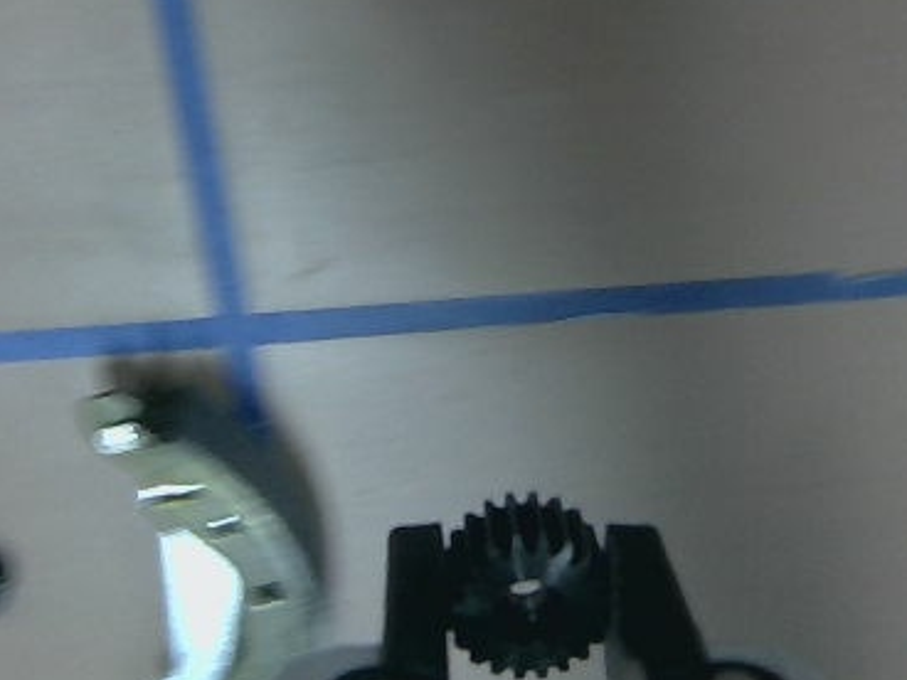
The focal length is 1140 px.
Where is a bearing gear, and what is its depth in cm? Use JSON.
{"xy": [523, 562], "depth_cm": 14.6}
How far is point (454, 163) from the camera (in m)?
0.32
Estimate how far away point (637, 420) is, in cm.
34.8
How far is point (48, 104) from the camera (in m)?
0.31
